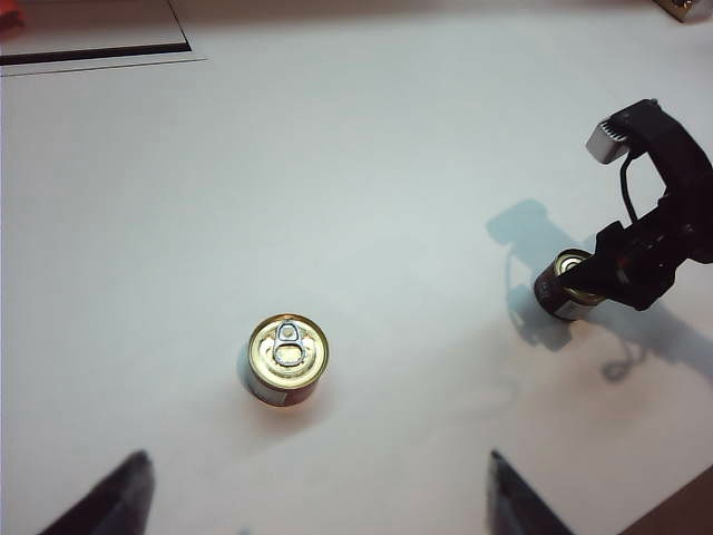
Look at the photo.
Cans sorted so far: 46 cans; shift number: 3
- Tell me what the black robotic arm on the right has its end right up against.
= The end of the black arm is right up against a small can.
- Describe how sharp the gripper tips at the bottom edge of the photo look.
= They look blurry and out of focus.
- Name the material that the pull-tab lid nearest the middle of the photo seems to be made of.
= Shiny metal
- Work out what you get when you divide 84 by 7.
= 12
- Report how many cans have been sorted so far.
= 46 cans have been sorted so far.
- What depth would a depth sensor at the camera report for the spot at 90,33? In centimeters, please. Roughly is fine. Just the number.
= 51
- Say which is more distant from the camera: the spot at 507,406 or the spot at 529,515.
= spot at 507,406
